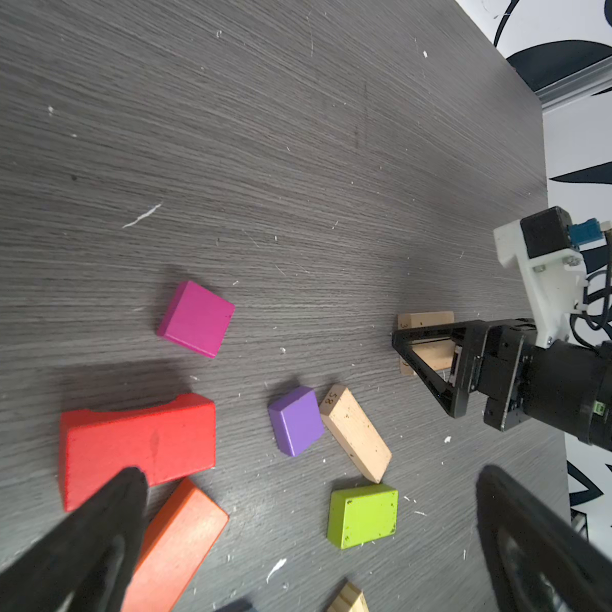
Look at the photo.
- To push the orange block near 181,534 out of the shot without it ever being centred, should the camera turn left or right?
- right
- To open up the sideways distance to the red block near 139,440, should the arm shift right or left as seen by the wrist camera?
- right
